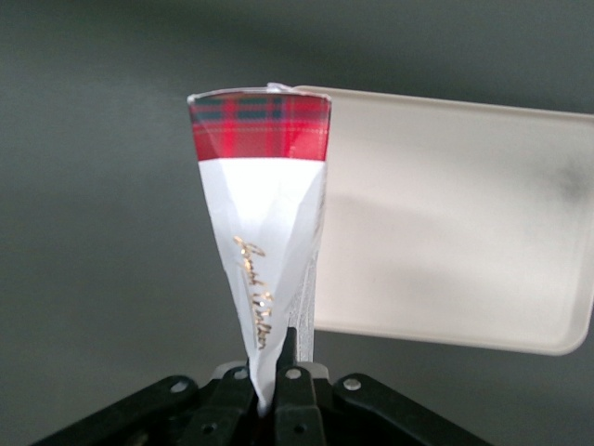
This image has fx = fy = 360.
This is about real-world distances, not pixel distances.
From point (501, 305) to point (548, 72) it is 25.8 centimeters.
The Euclidean distance from point (75, 40) to point (536, 387) measures 66.2 centimeters.
Taking depth into account, point (209, 195) and point (551, 432) are 51.7 centimeters apart.
In this image, the depth of point (536, 387) is roughly 42.0 centimeters.
The distance between the camera and point (548, 72) comes out to 38.2 centimeters.
Seen from the camera, point (501, 305) lies at a depth of 40.9 centimeters.
